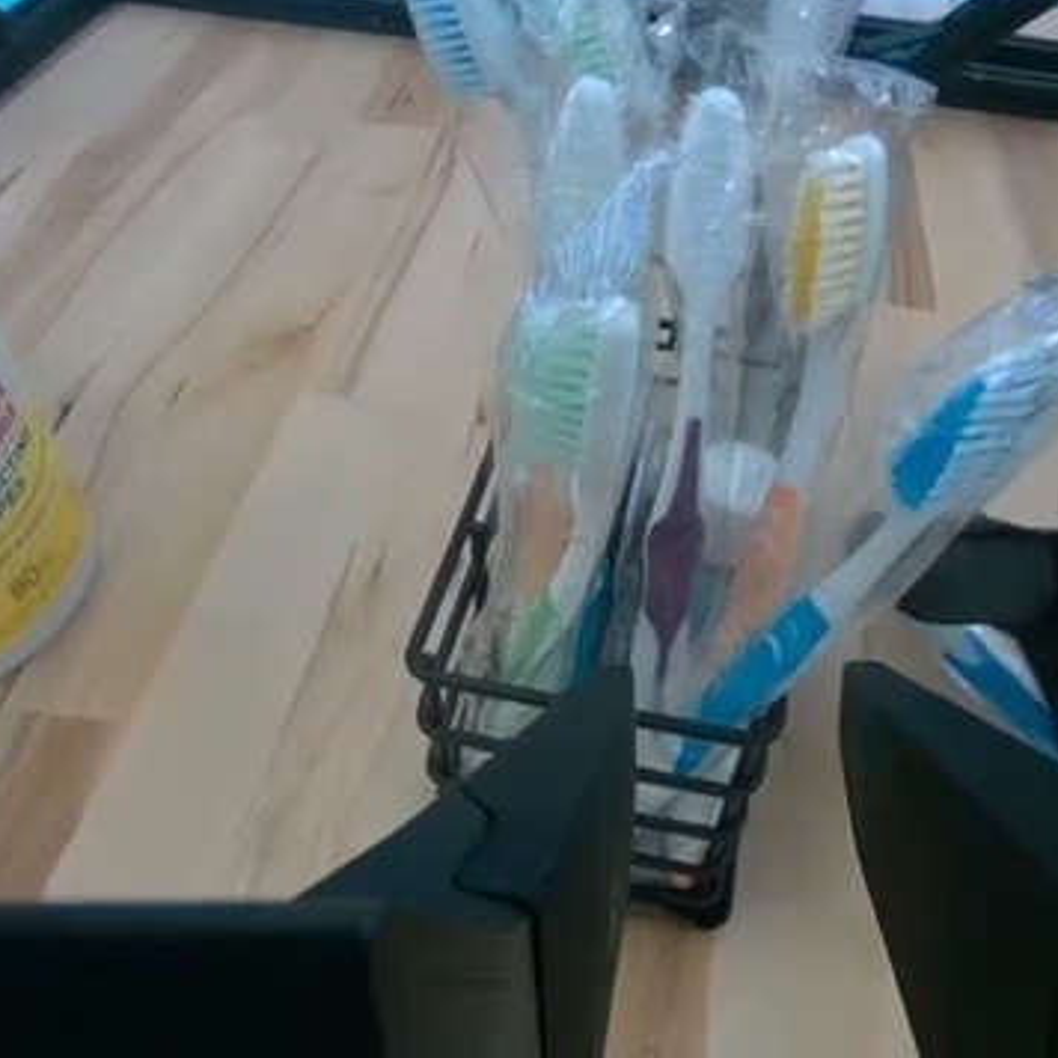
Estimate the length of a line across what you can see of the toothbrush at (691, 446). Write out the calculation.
Actual span ≈ 10.1 cm
Opposite edges: (676, 654), (719, 87)
Span in pixels = √((719 − 676)² + (654 − 87)²) = 569 px
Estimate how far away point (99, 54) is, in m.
0.541
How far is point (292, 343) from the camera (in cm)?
39.7
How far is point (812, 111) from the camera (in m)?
0.154
